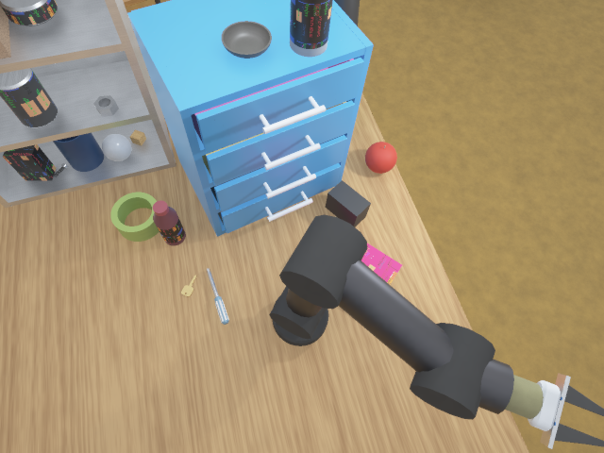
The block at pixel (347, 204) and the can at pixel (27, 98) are 676 mm apart.
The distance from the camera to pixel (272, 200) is 921 mm.
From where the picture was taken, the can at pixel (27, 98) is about 778 mm away.
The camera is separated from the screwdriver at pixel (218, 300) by 869 mm.
